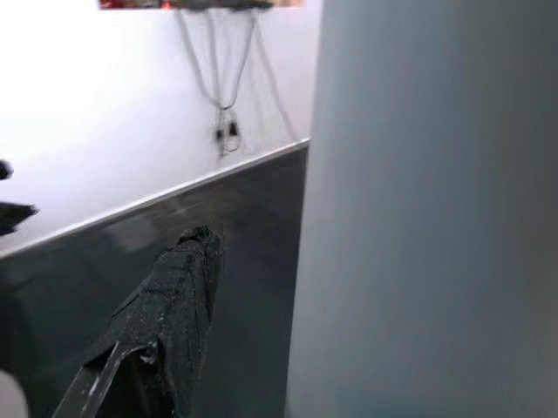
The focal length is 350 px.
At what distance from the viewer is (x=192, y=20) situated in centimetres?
75.6

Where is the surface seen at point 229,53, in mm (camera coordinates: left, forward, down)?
(120, 826, -352)

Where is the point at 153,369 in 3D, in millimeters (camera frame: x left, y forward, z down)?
(22, 62, 29)

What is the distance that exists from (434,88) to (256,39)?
873 mm

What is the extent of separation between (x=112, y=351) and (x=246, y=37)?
34.45 inches

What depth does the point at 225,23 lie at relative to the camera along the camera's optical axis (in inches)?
31.01

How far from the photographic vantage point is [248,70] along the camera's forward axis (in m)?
0.85

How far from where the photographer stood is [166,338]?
0.202 feet

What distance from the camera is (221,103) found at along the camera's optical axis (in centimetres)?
85.0

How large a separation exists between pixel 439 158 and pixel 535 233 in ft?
0.05

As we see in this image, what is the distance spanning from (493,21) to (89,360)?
0.07 m

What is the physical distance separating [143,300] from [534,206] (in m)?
0.06

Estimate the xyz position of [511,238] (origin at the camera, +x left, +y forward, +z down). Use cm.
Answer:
(-2.8, 4.4, 0.4)

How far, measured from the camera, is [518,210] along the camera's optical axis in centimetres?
4.3

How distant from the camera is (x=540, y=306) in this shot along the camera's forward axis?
0.07 m

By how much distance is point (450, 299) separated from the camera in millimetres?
57

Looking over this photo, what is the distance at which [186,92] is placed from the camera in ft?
2.67
